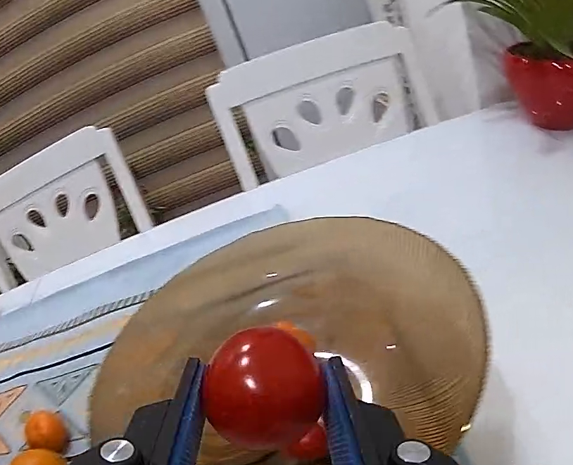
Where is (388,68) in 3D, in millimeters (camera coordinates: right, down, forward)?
(181, -289, 713)

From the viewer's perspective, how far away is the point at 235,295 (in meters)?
0.378

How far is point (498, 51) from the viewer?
2.049 ft

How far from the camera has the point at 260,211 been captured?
1.942 ft

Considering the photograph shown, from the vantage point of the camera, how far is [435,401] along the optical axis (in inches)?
9.90

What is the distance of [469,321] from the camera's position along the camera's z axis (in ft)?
0.790

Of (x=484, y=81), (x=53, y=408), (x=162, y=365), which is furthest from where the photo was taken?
(x=484, y=81)

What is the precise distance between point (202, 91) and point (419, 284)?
1662mm

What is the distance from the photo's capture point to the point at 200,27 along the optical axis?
1630mm

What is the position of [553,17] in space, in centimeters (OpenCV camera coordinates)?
(34.9, -28.5, 43.7)

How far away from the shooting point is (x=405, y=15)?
2.575 feet

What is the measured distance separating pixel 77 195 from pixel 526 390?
78.4 cm

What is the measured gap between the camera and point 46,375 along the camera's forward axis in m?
0.410

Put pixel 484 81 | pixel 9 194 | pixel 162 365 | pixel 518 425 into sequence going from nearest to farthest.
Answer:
pixel 518 425 → pixel 162 365 → pixel 484 81 → pixel 9 194

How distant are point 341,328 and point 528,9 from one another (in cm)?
48.6

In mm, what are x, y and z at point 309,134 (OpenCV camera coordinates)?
(40, -169, 733)

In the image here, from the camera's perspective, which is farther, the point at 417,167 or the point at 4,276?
the point at 4,276

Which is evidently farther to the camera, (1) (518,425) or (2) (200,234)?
(2) (200,234)

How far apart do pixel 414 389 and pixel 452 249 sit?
18.0 centimetres

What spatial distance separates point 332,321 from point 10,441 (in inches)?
13.66

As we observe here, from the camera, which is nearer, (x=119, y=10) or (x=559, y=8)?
(x=559, y=8)

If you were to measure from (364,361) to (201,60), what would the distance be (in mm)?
1661

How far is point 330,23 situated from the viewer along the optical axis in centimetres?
108.0
